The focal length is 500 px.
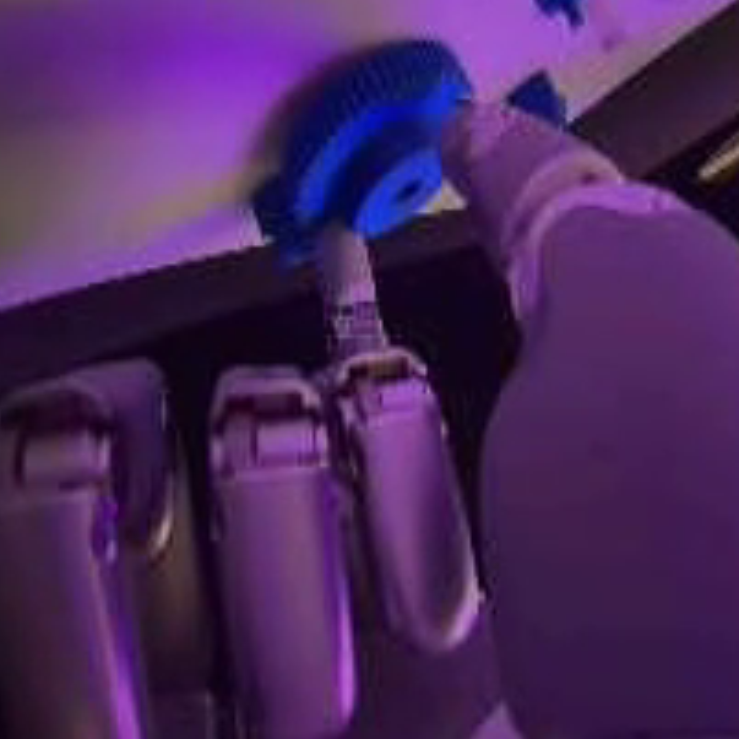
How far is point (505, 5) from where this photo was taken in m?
0.118

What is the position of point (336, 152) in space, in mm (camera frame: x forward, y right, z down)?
(130, -10, -46)

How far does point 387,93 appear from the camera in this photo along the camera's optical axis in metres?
0.119

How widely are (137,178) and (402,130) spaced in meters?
0.072

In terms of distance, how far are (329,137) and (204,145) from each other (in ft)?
0.109

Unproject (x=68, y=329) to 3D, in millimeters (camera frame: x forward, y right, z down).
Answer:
(188, -124, -11)

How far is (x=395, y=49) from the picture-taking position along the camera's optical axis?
0.119 metres

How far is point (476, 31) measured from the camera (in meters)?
0.126

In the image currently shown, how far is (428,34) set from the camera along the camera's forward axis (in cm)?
12.0

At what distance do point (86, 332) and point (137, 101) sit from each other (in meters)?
0.135

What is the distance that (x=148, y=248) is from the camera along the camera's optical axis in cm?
16.1

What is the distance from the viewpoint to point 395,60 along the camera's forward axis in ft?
0.390

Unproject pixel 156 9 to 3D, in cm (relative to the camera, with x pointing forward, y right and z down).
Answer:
(7.6, -4.0, -4.9)

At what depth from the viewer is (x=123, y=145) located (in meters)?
0.106

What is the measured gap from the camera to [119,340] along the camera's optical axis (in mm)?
233
